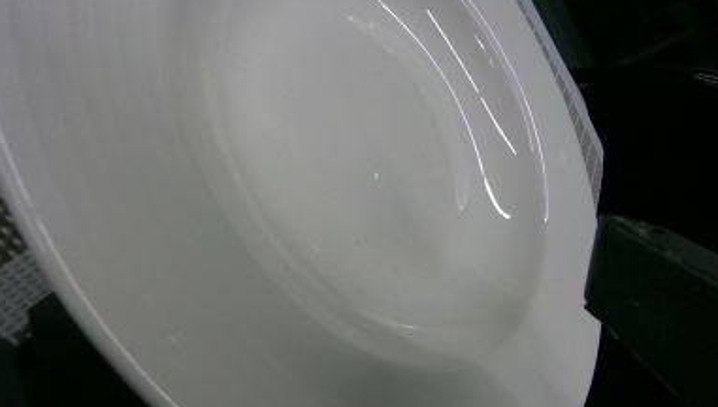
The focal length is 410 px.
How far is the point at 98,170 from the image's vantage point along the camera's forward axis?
0.061m

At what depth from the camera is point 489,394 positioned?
10.9 centimetres

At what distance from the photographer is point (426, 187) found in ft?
0.499

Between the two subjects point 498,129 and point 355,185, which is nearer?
point 355,185

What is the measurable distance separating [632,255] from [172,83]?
0.312ft

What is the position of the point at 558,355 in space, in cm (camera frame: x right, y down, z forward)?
(6.5, 5.0, 13.3)

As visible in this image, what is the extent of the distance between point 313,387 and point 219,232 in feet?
0.112

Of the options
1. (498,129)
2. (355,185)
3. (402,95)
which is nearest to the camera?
(355,185)

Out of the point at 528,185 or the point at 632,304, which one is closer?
the point at 632,304

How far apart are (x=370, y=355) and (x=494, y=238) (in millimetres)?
85

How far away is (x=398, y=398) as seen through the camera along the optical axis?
91 millimetres

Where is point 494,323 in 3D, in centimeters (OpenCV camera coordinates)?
(4.4, 3.9, 13.3)

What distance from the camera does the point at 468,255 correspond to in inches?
5.94

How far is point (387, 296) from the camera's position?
12.2cm

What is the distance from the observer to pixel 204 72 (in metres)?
0.097

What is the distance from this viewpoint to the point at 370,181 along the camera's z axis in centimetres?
13.5

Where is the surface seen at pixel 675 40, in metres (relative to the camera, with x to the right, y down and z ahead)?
(0.986, -0.508, 1.266)

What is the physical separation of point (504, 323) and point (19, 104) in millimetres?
133

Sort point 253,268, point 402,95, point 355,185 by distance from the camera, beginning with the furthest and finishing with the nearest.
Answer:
point 402,95
point 355,185
point 253,268

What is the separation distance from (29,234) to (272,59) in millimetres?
85

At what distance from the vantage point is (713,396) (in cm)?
6.6

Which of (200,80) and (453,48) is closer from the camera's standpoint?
(200,80)

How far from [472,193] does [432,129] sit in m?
0.030
